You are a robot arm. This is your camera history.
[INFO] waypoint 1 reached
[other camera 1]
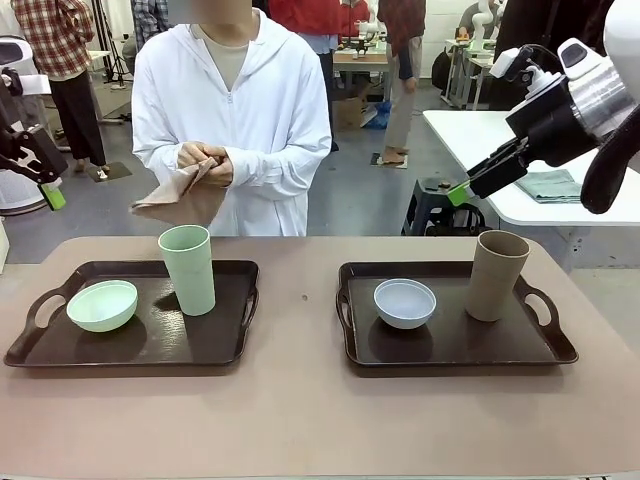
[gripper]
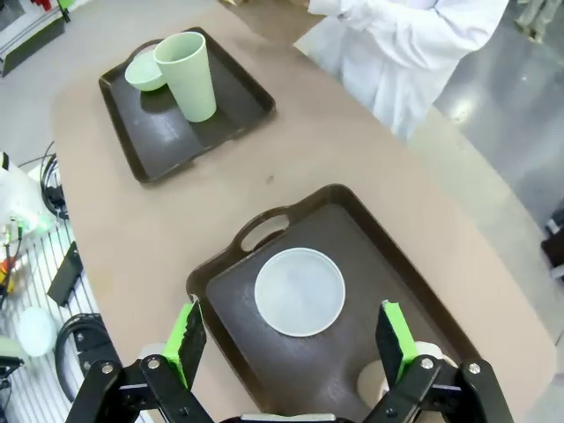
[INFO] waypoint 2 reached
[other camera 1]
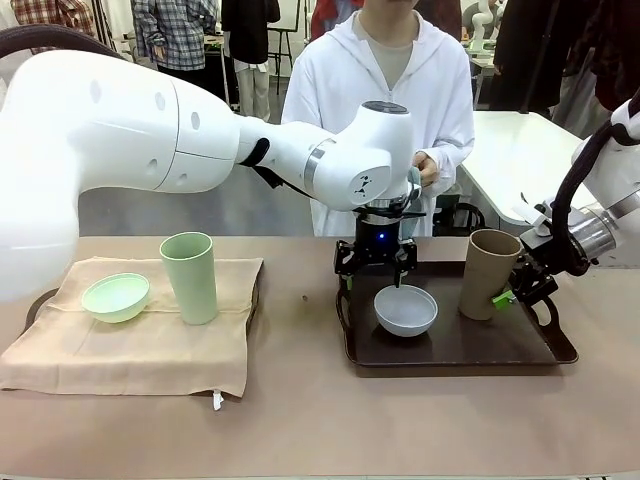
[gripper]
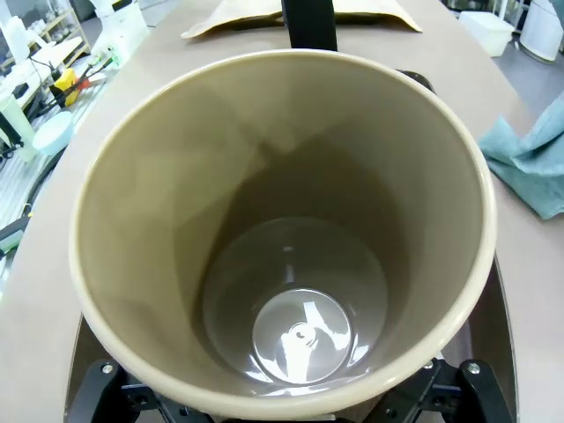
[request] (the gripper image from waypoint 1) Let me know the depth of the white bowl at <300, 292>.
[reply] Approximately 40.7 centimeters.
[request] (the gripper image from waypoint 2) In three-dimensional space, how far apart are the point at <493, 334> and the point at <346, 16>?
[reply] Approximately 46.7 centimeters.
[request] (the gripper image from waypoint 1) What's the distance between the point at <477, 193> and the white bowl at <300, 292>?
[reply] Approximately 149.9 centimeters.
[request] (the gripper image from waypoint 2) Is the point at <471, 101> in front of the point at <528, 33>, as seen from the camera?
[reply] Yes.
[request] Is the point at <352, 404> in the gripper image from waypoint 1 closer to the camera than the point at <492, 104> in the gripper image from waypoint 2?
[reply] No.
